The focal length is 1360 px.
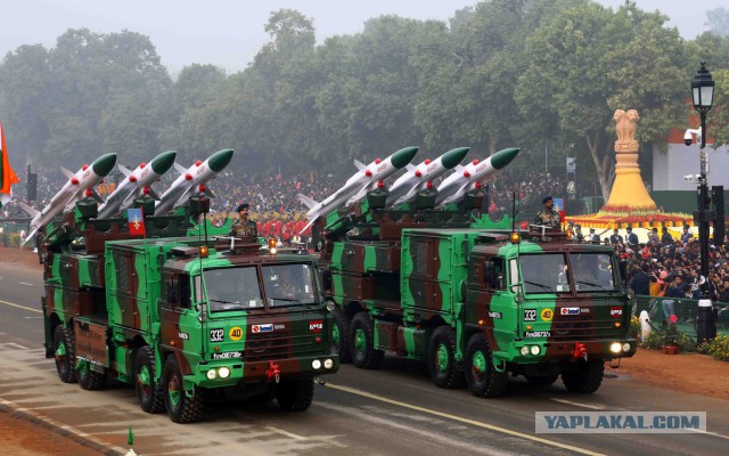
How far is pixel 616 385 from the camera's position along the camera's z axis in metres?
25.3

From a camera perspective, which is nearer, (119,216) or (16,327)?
(119,216)

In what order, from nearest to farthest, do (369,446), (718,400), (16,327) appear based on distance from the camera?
1. (369,446)
2. (718,400)
3. (16,327)

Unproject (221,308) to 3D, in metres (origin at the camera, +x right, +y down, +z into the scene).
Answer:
(-2.18, 1.22, 20.75)

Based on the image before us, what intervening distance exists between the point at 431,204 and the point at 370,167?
8.41 feet

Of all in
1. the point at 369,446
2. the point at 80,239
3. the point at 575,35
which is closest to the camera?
the point at 369,446

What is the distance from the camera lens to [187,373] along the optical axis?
2105 centimetres

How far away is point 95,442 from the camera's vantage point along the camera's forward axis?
784 inches

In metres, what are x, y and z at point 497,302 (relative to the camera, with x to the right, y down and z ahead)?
(2.20, 1.24, 22.62)

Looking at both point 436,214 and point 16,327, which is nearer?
point 436,214

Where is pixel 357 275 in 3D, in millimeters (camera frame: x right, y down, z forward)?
(-151, 965, 27797)

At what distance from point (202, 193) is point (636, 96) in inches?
1822

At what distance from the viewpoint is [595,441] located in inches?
773

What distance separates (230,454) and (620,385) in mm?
9064

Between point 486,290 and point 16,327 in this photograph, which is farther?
point 16,327

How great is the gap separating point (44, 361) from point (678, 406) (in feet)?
46.5

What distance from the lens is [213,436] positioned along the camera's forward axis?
2055 cm

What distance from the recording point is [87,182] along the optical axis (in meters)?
30.5

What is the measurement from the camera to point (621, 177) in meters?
67.1

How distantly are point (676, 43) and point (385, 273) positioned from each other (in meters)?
50.6

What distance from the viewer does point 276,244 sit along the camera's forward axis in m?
21.8

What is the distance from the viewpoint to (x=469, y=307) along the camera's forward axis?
23.6 m

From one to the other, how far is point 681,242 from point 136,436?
91.2 ft
